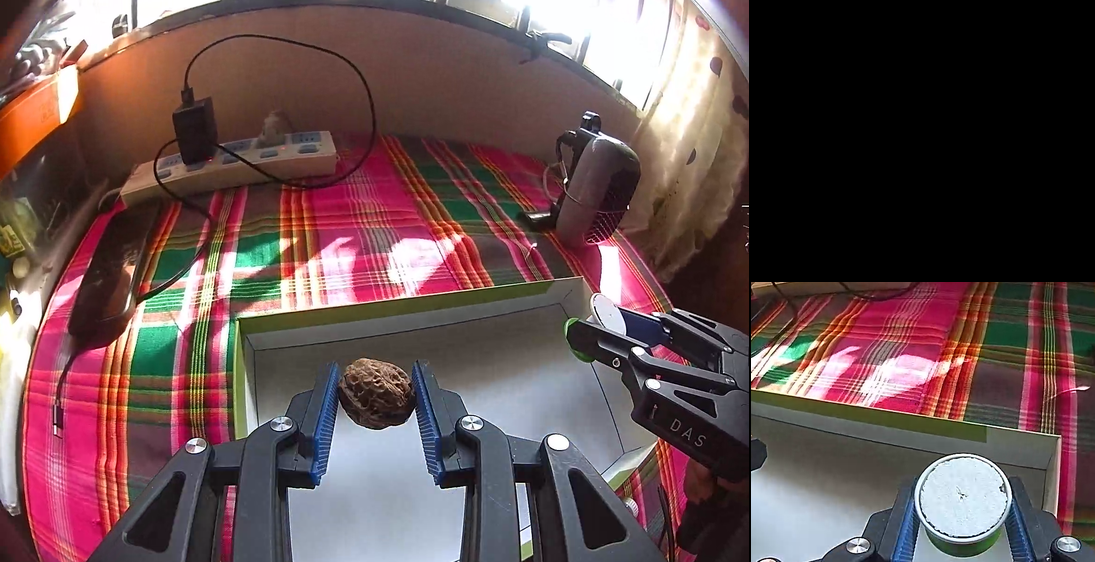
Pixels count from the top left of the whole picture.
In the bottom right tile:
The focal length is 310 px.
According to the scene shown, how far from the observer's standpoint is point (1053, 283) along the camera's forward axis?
29.5cm

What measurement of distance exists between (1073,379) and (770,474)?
0.230 m

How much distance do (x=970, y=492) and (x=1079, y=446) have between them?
0.350ft

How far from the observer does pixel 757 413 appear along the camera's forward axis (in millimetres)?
230

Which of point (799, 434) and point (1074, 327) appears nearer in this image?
point (799, 434)

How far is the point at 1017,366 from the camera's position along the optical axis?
0.732 ft

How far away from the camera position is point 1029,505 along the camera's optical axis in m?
0.095

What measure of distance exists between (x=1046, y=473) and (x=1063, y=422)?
0.045 metres

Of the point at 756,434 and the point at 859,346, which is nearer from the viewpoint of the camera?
the point at 756,434

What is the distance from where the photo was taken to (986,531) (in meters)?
0.096

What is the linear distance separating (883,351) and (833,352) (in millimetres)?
49

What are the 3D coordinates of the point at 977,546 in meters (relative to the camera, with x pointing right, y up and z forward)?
(0.018, -0.043, 0.098)

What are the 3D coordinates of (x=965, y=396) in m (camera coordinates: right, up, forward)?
(0.029, 0.018, 0.213)

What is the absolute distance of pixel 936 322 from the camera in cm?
27.3

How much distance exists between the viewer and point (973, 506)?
10.2 centimetres

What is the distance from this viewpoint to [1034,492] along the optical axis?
0.160 metres

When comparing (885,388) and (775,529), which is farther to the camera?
(885,388)

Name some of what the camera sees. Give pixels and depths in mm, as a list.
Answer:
- grey-white lid (962, 504): 103 mm
- box (861, 413): 178 mm
